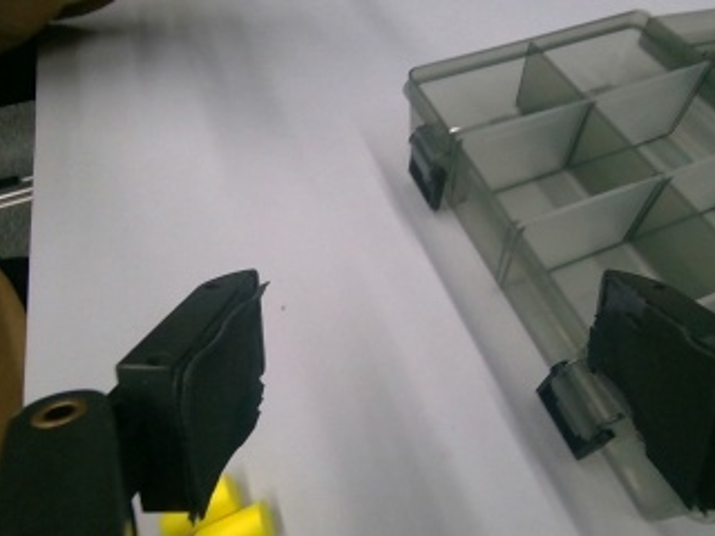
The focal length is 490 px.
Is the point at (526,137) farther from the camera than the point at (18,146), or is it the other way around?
point at (18,146)

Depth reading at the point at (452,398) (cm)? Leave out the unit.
17.7

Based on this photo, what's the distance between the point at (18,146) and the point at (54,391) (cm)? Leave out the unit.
146.0

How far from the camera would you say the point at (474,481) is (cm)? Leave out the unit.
16.1

